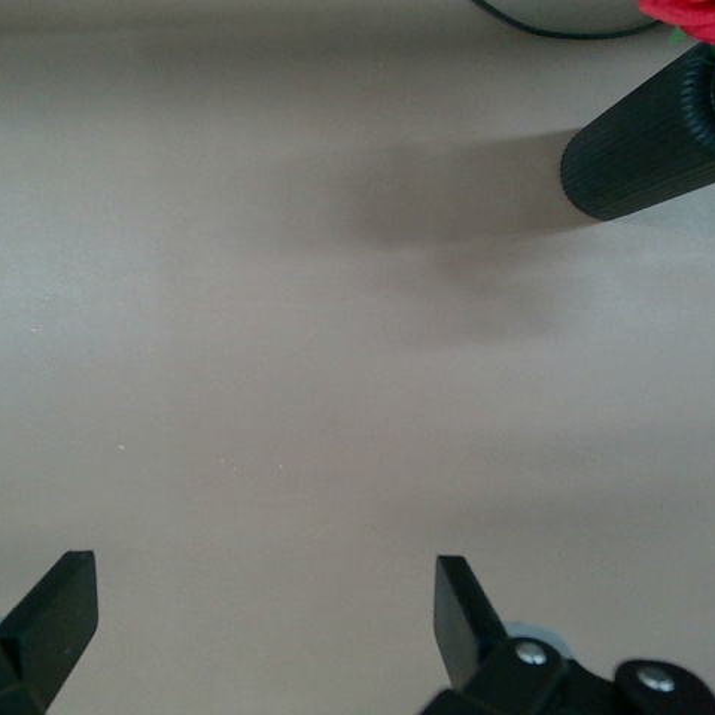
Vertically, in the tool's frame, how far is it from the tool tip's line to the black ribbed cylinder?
18.6 cm up
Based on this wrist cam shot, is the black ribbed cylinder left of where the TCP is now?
No
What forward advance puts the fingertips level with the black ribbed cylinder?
26.1 cm
